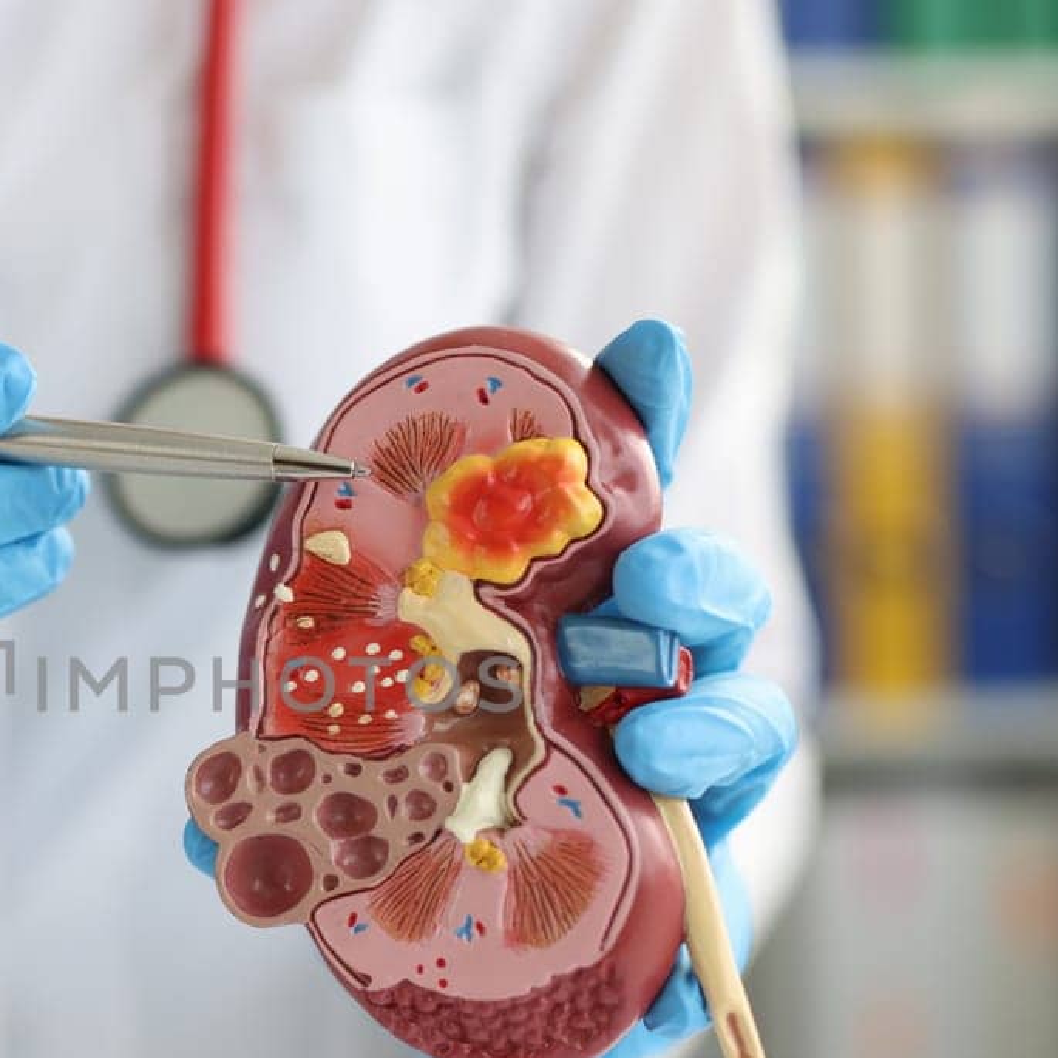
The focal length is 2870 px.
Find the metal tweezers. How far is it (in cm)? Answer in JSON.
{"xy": [136, 445], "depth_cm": 59.2}
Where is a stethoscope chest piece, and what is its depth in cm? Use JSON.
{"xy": [192, 495], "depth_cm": 63.0}
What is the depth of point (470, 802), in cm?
57.9
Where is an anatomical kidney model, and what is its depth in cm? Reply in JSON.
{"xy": [468, 723], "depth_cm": 58.9}
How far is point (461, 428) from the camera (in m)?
0.583
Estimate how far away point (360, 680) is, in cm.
59.1
